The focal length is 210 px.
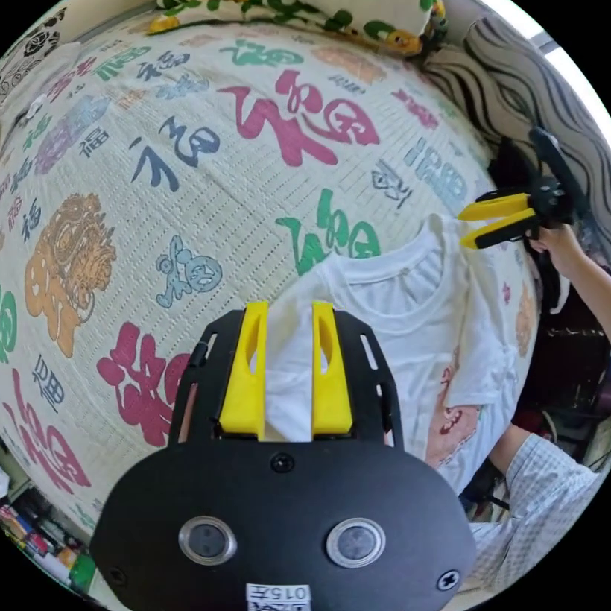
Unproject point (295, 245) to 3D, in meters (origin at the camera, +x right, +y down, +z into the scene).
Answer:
(-0.010, -0.060, 0.205)

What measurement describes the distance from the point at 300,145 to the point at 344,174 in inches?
2.59

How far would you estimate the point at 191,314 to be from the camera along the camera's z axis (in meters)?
0.181

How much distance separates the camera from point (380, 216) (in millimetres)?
235

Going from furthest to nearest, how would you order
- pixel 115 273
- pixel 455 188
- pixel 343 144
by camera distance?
pixel 455 188
pixel 343 144
pixel 115 273

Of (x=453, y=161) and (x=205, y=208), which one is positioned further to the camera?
(x=453, y=161)

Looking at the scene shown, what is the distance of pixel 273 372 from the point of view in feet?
0.640

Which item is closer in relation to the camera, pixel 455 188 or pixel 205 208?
pixel 205 208

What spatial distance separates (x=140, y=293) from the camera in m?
0.166

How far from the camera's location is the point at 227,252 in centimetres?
18.9

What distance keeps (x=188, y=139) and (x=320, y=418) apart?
0.296 metres

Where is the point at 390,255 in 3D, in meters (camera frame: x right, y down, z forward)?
(0.102, -0.058, 0.233)

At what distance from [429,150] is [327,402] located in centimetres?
45.4

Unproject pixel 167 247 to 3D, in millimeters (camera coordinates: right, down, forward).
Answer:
(-136, -57, 173)

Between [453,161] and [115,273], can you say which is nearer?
[115,273]

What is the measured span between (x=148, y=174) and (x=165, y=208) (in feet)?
0.182

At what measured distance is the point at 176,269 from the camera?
17.6 cm

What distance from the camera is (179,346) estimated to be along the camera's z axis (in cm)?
17.7

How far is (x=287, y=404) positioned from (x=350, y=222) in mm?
209

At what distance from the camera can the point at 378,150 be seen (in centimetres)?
24.6

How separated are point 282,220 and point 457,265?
0.265m

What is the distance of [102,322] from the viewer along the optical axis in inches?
6.01

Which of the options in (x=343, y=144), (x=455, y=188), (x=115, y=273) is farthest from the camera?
(x=455, y=188)
